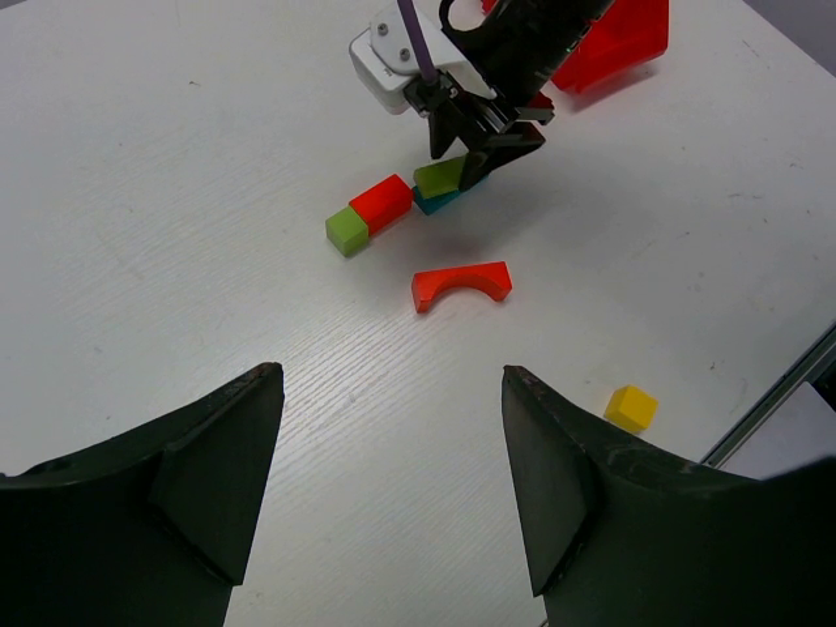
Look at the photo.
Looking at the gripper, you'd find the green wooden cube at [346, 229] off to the left in this shot.
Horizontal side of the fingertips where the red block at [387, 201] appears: left
